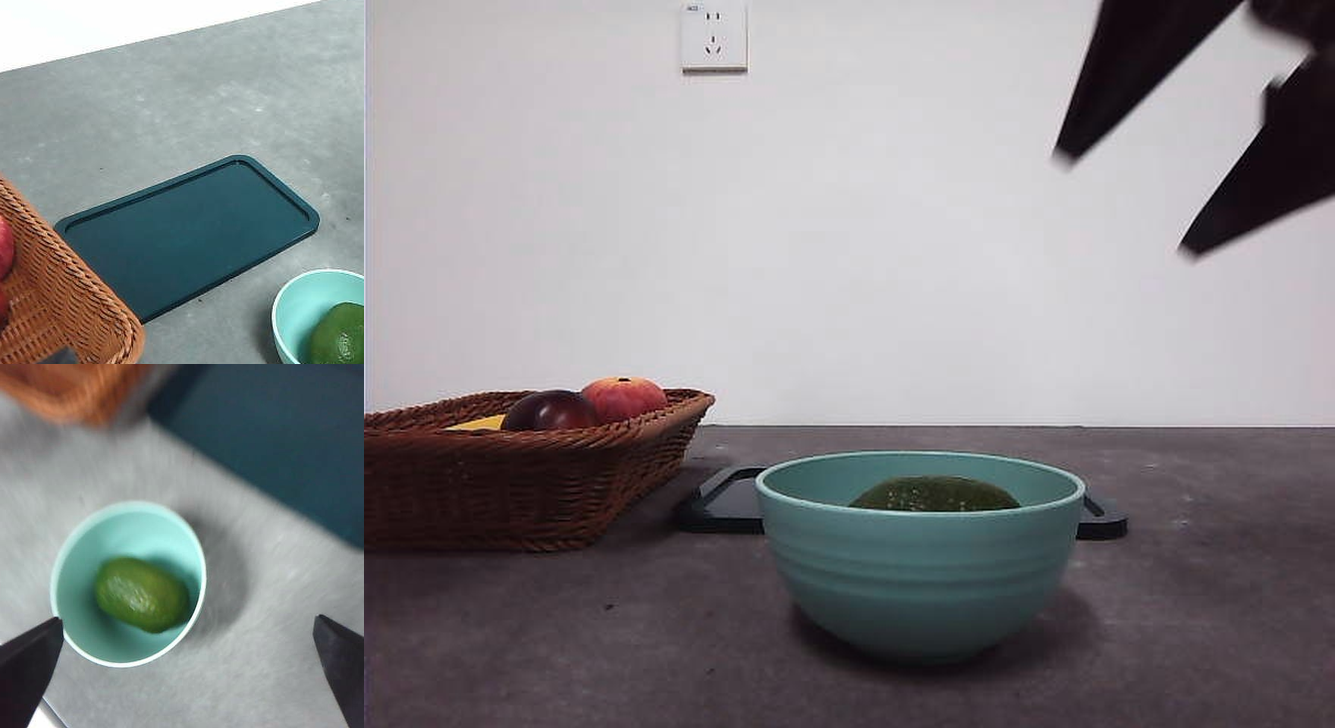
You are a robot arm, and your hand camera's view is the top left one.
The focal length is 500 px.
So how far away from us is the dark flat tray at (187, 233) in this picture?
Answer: Around 21.4 inches
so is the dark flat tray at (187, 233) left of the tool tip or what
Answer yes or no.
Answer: Yes
